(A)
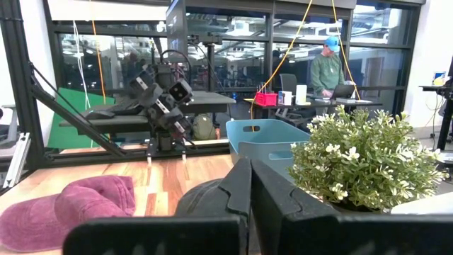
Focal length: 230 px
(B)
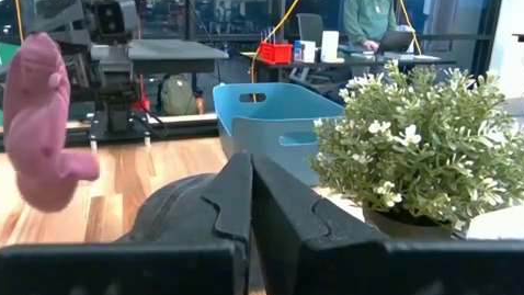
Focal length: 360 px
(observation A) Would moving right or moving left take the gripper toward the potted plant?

right

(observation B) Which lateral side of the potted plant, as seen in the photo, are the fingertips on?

left

